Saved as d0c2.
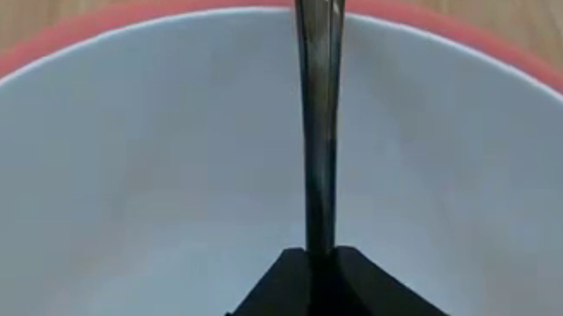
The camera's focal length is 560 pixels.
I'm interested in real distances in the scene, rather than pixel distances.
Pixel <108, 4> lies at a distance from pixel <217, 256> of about 11.4 cm.
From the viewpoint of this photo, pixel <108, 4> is 21.2 cm away.
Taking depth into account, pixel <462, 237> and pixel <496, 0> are 10.8 cm apart.
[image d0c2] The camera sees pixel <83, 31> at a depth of 19.4 cm.
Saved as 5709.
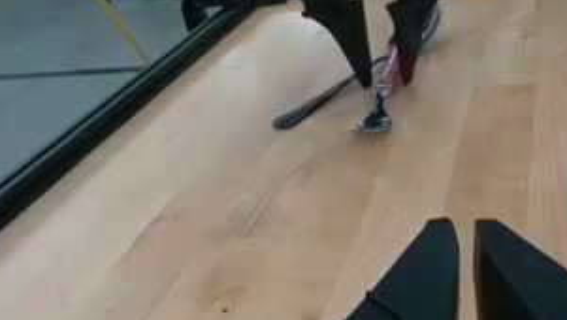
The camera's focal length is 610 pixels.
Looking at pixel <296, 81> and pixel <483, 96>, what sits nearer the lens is pixel <483, 96>.
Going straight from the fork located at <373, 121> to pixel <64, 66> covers 338.8 cm.
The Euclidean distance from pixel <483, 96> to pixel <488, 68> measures 4.7 cm.
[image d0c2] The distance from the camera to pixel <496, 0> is 21.6 cm.
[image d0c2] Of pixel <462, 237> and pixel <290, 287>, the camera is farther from pixel <462, 237>.
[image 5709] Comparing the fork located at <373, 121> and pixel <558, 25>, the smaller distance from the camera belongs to the fork located at <373, 121>.
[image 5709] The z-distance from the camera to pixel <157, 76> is 62.6 cm.
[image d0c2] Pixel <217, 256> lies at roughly 15.6 cm from the camera.
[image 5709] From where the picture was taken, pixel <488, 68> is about 48.2 cm away.
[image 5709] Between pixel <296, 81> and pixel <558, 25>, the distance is 24.6 cm.
